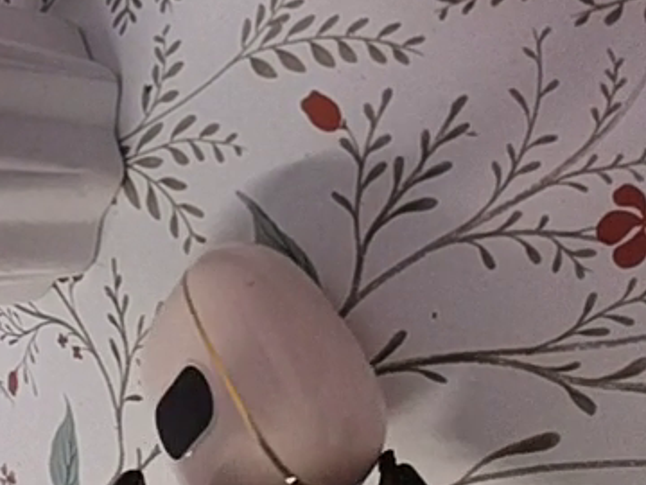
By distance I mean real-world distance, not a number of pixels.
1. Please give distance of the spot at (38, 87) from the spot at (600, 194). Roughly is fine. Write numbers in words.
Eleven centimetres
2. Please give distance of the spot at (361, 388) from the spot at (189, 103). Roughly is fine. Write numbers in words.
Seven centimetres
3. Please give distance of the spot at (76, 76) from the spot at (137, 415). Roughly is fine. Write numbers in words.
Eight centimetres
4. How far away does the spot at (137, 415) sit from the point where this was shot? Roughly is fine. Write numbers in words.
Fifteen centimetres
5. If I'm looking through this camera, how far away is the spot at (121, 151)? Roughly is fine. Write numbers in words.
Fourteen centimetres
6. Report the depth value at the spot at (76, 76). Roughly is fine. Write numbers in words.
Thirteen centimetres
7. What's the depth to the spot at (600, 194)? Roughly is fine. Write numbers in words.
Ten centimetres
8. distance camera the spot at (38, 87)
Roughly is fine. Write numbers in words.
Twelve centimetres
